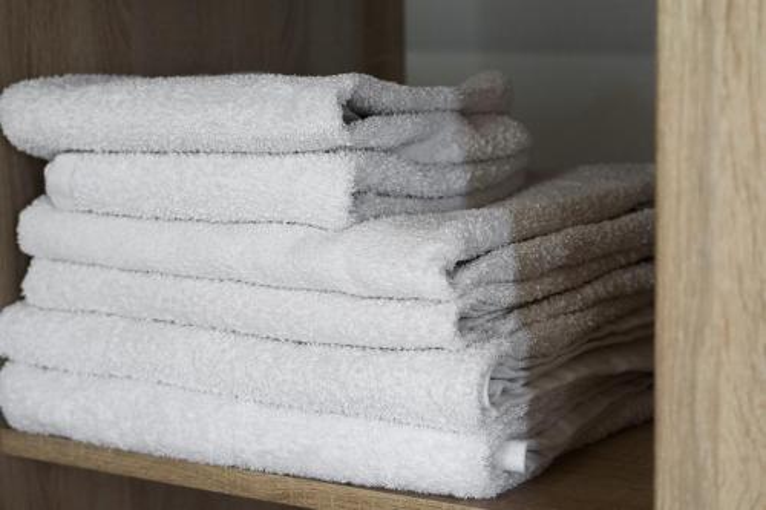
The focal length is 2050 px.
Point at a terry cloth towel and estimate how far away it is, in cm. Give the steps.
Pixel: (382, 244)
Endpoints: (23, 248), (653, 230)
Size in pixels = sqrt((653 - 23)^2 + (248 - 230)^2) = 630 px
Real size: about 40.0 cm
Depth = focal length * real size / size in pixels = 2050 * 40.0 / 630 = 130.2 cm
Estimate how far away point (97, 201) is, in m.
1.377
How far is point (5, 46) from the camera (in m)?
1.397
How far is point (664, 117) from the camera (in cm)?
105.0
